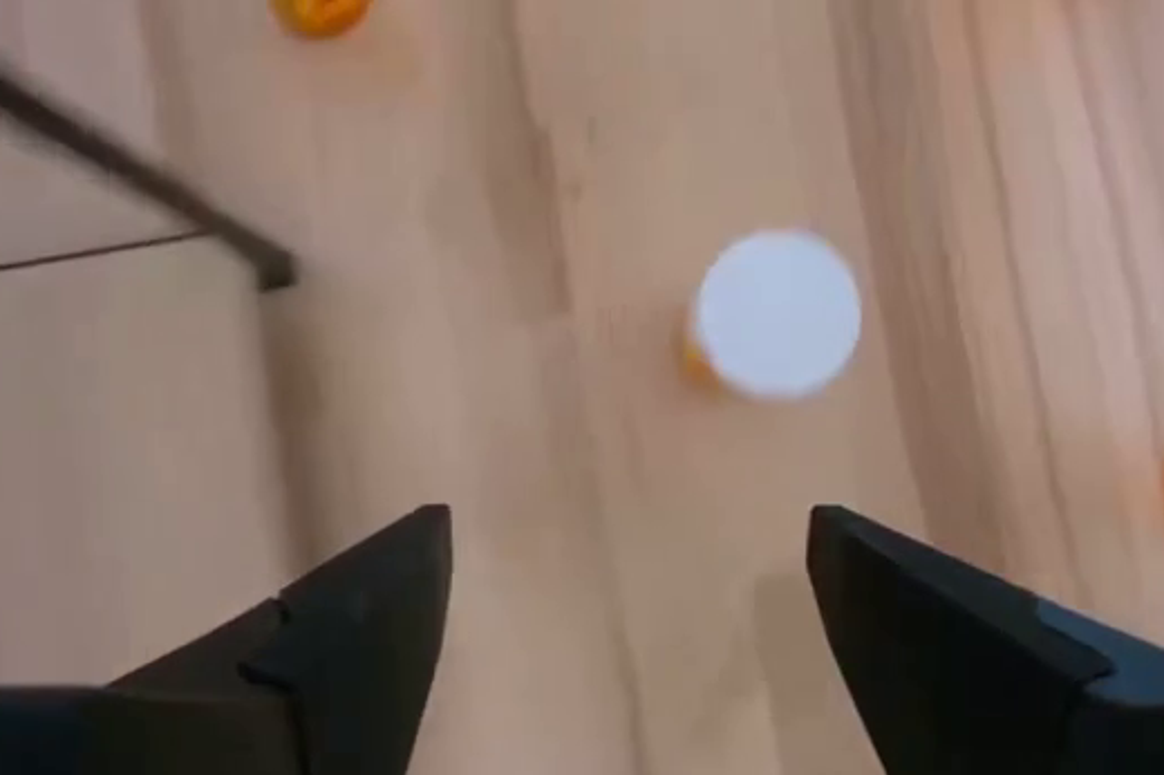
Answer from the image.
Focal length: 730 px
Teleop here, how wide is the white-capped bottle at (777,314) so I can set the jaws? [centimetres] 4.5
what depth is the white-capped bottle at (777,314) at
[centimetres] 19.3
